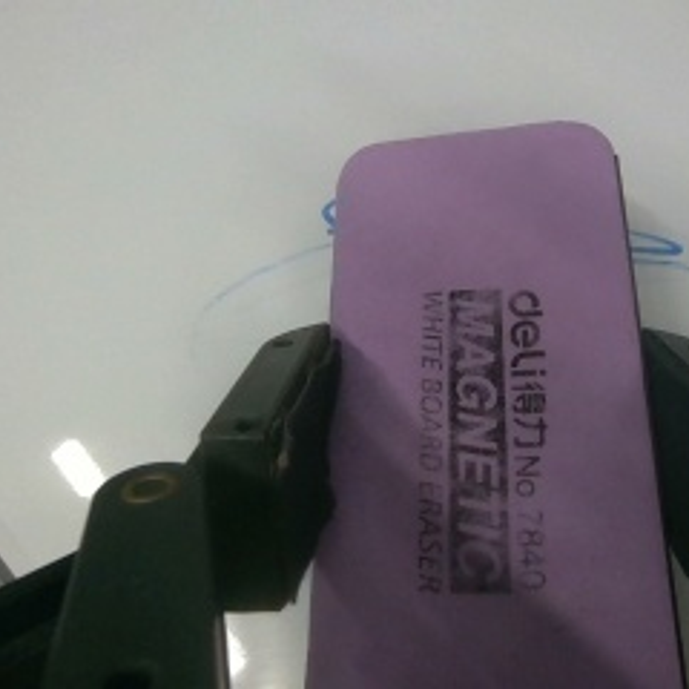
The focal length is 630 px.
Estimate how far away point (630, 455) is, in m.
0.082
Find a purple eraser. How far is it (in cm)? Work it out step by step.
Position in the image: (492, 575)
Edge pixels: (340, 406), (644, 406)
Apparent size = 644 − 340 = 304 px
Physical size ≈ 4.2 cm
Depth = focal length × physical size / apparent size = 630 × 4.2 / 304 = 8.7 cm
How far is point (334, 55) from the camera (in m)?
0.165
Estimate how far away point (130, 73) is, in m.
0.172
